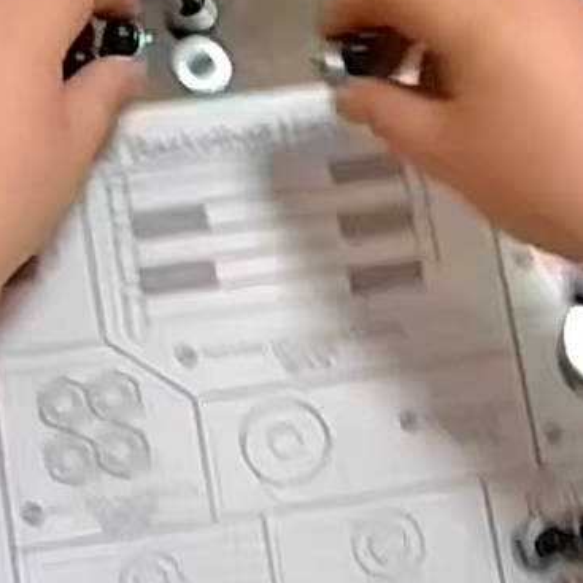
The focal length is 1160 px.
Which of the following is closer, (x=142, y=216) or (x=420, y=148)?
(x=420, y=148)

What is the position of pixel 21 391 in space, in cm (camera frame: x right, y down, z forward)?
(-9.4, 3.5, 39.9)

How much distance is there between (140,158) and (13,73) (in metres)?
0.088

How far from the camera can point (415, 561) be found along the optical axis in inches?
15.94

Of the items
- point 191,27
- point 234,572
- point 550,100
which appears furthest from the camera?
point 191,27

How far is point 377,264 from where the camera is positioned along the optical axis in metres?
0.428

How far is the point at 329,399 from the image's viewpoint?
0.415 meters

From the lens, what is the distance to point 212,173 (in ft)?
1.409

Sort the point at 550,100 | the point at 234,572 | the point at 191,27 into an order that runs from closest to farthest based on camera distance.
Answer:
the point at 550,100 → the point at 234,572 → the point at 191,27

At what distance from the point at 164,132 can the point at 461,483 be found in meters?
0.167

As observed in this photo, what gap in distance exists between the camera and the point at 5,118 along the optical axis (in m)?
0.341

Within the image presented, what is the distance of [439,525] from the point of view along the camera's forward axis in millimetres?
409

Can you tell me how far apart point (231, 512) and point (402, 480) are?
2.45 inches

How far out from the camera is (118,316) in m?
0.412

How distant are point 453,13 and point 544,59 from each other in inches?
1.15

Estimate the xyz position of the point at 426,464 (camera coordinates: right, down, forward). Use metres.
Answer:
(0.048, 0.062, 0.414)

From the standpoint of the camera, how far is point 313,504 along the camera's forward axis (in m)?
0.406

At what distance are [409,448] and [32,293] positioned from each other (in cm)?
14.5

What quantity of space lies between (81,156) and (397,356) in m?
0.136

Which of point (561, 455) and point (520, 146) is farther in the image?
point (561, 455)

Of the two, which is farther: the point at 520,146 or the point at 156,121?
the point at 156,121

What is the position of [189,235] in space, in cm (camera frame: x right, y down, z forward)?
(-3.7, -2.0, 42.3)

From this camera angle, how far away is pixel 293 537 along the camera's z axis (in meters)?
0.401
